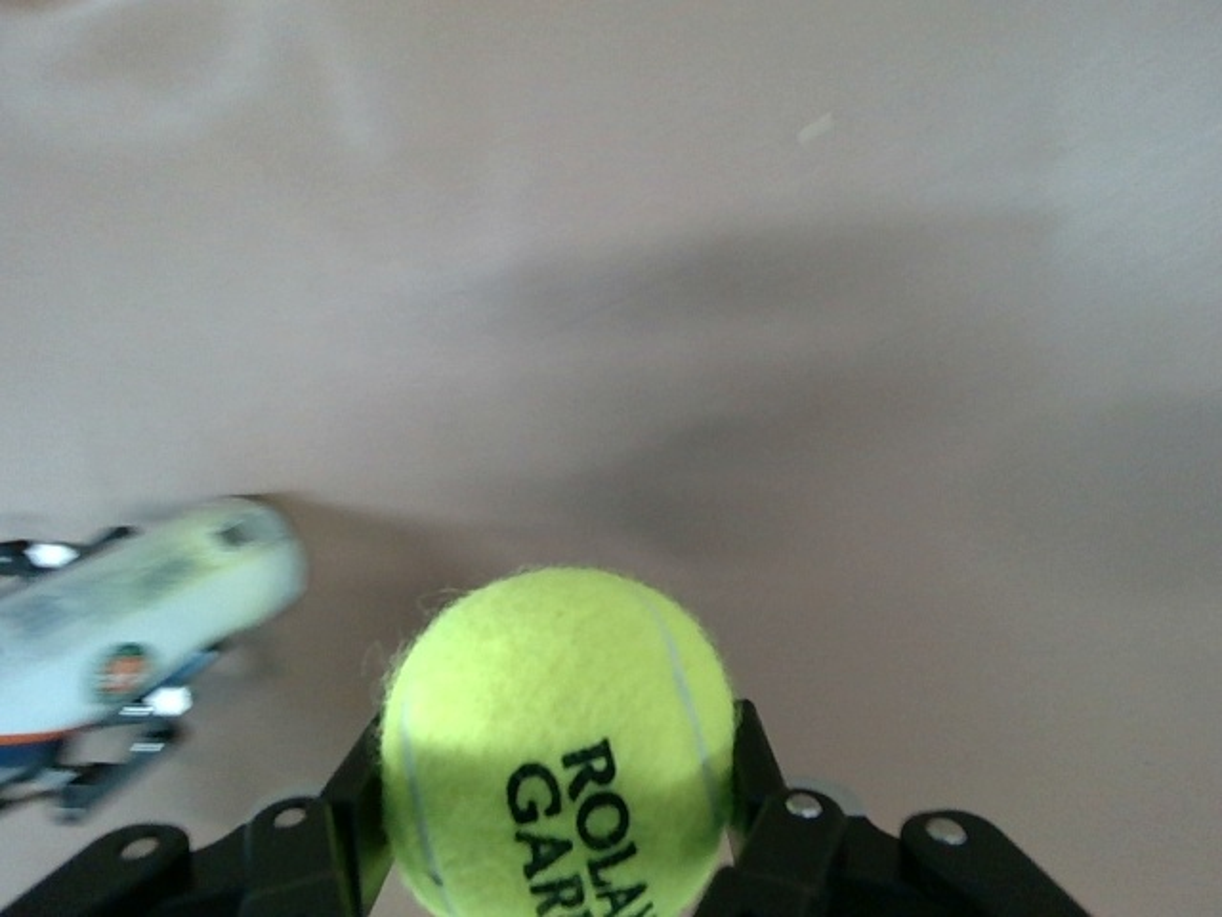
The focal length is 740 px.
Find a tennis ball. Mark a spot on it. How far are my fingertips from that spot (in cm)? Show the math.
Where the fingertips would meet: at (567, 730), depth ≈ 16.4 cm
Tennis ball: at (558, 721), depth ≈ 12.8 cm
Ahead = object depth - fingertip depth = 12.8 - 16.4 = -3.6 cm
Right of the fingertips ≈ 0.1 cm
Down from the fingertips ≈ -1.5 cm
Straight-line distance = √(ahead² + right² + down²) = √((-3.6)² + 0.1² + (-1.5)²) = 3.9 cm
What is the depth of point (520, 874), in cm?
12.5
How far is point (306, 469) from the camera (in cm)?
40.4
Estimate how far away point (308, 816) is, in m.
0.112
